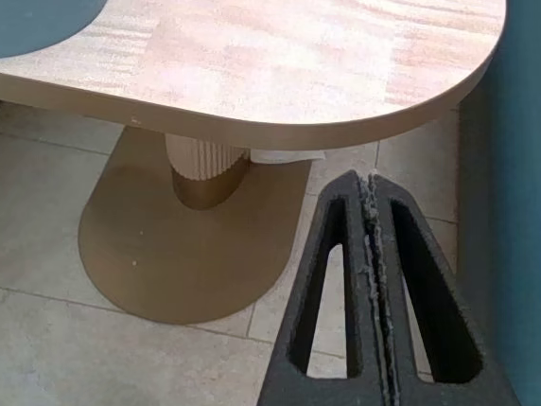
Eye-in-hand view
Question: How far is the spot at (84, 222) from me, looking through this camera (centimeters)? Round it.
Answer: 113 centimeters

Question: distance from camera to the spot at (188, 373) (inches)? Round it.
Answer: 38 inches

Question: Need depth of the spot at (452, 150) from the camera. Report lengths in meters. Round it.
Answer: 1.25 meters

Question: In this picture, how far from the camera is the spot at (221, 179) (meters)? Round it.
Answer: 1.10 meters

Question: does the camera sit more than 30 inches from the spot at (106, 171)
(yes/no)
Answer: yes

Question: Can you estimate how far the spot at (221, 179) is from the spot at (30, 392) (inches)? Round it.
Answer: 18 inches

